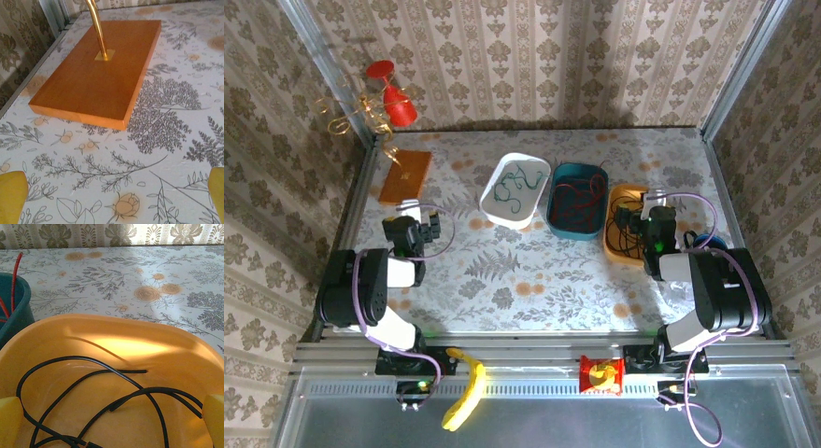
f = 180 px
Shift needed to aim at the teal plastic tub seen at (11, 324), excluding any forward motion in inches? Left: 3.3 in / up: 0.7 in.
Forward distance along the gripper's axis, fingertips to the teal plastic tub seen at (11, 324) in inches? 2.8 in.
How far apart are the jaw tips and the orange plastic tub seen at (114, 324) in inches? 2.9 in.
